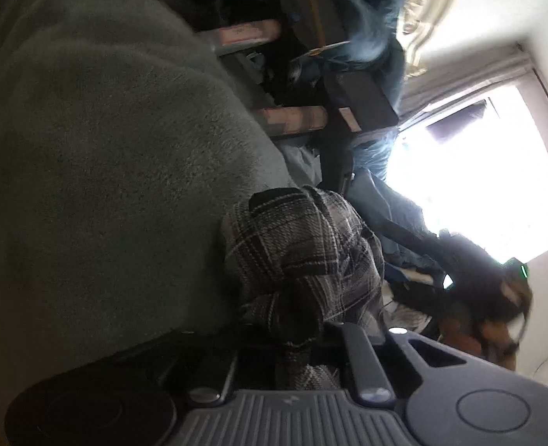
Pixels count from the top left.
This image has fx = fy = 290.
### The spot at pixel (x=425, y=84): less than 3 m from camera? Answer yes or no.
Yes.

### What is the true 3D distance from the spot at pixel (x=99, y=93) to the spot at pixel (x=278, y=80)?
0.295 m.

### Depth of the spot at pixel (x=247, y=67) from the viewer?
0.357 m.

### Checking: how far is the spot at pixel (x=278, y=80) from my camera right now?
0.352 m.

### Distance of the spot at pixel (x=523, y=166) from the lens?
2.023 m.

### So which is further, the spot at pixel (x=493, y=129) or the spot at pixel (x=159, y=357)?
The spot at pixel (x=493, y=129).

